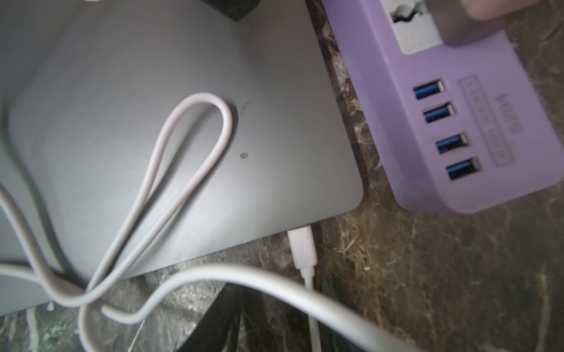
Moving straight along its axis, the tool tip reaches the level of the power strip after 0.9 cm.
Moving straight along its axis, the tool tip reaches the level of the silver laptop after 5.3 cm.
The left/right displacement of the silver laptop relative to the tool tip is 9.4 cm to the left.
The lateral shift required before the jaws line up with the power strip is 7.0 cm to the right.
